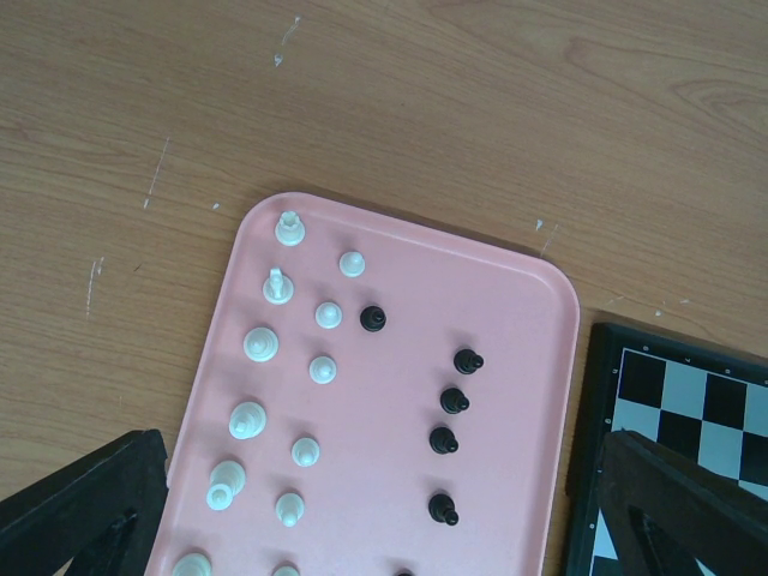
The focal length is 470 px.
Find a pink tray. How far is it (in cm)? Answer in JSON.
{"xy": [451, 293], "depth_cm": 30.0}
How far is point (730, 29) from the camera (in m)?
0.377
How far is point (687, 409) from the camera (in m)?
0.303
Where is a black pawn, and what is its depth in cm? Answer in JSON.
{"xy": [441, 504], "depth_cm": 27.4}
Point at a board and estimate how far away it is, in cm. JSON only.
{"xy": [694, 399], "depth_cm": 30.5}
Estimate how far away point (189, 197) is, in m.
0.283
